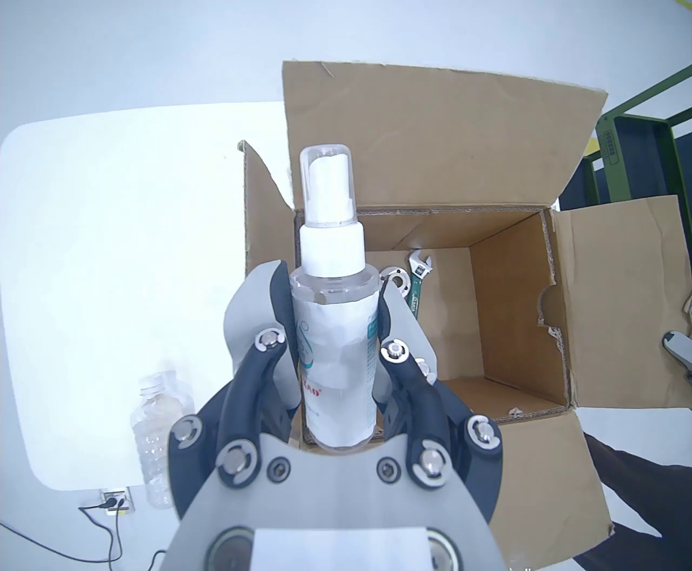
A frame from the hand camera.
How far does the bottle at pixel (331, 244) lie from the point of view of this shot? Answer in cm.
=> The z-distance from the camera to the bottle at pixel (331, 244) is 9.6 centimetres.
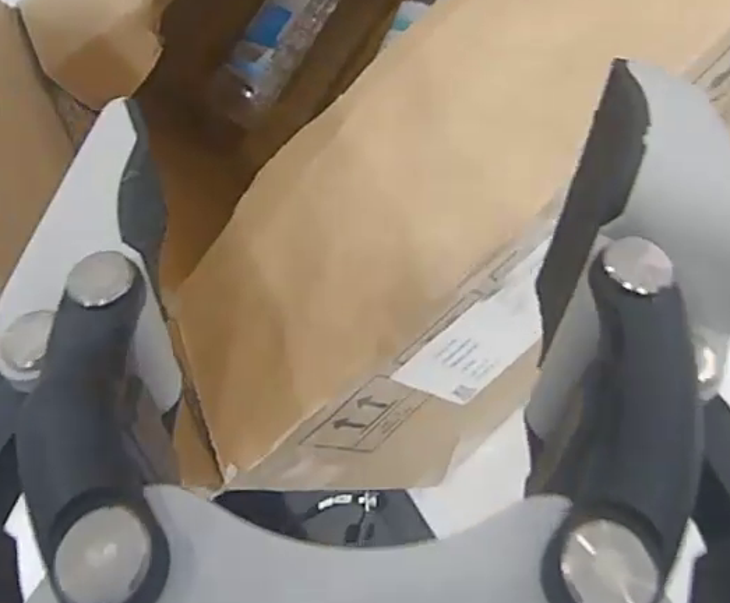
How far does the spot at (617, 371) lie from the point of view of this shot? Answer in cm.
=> The z-distance from the camera to the spot at (617, 371) is 7.5 centimetres.
